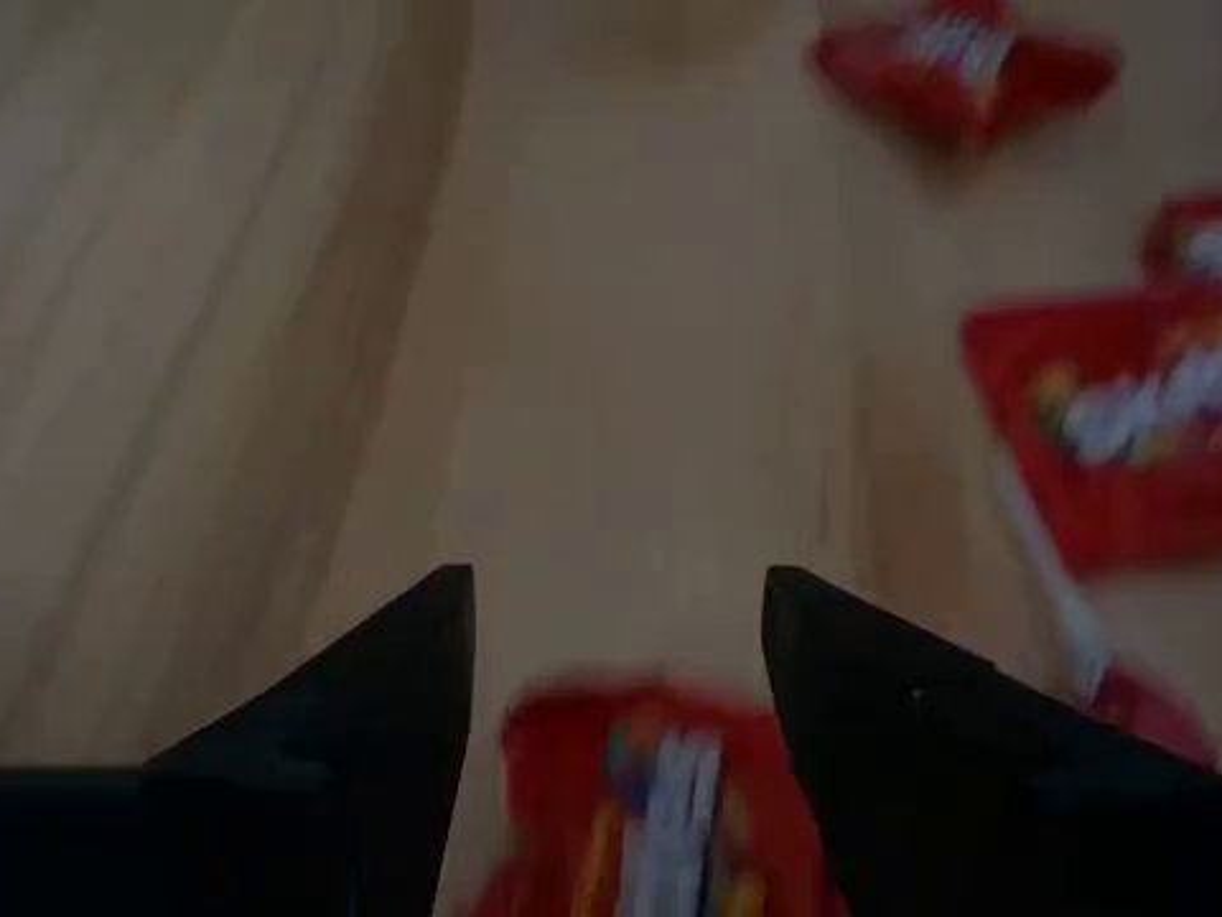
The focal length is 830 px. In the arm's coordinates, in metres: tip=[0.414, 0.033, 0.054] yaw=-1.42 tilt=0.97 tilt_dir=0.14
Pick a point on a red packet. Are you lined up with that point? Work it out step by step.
Red packet: pixel (653, 803)
Spot straight below the gripper: (614, 714)
Gap right in the picture ≈ 0.006 m
Gap up in the picture ≈ -0.016 m
Picture right, in the arm's axes = (cos(yaw), sin(yaw)) = (cos(-1.42), sin(-1.42)) = (0.150, -0.989)
Picture up, in the arm's axes = (-sin(yaw), cos(yaw)) = (0.989, 0.150)
Move = gap right × picture right + gap up × picture up = 0.006 × (0.150, -0.989) + (-0.016) × (0.989, 0.150) = (-0.015, -0.008) m
Goal = tip + move = (0.414, 0.033) + (-0.015, -0.008) = (0.399, 0.025) m
Distance to move = √((-0.015)² + (-0.008)²) = 0.017 m
Lined up (within 0.02 m)? 0.017 < 0.02, so yes
